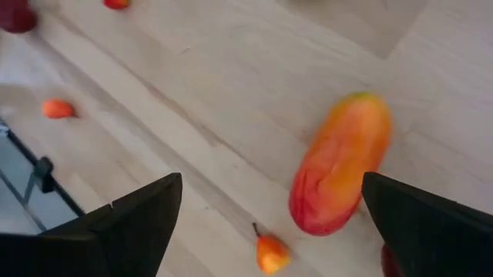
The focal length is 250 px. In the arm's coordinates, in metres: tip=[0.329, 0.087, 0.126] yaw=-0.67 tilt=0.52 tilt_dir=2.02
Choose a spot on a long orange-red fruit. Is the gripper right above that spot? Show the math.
Long orange-red fruit: at (344, 154)
Where the gripper would land: (313, 153)
Gap right in the image ~ 0.021 m
Gap up in the image ~ 0.001 m
Image right, in the arm's axes = (cos(yaw), sin(yaw)) = (cos(-0.67), sin(-0.67)) = (0.784, -0.621)
Image up, in the arm's axes = (-sin(yaw), cos(yaw)) = (0.621, 0.784)
Move = gap right * image right + gap up * image up = 0.021 * (0.784, -0.621) + 0.001 * (0.621, 0.784) = (0.017, -0.012) m
Goal = tip + move = (0.329, 0.087) + (0.017, -0.012) = (0.346, 0.075) m
Length of the move = sqrt(0.017**2 + (-0.012)**2) = 0.021 m
Lined up (within 0.02 m)? 0.021 >= 0.02, so no
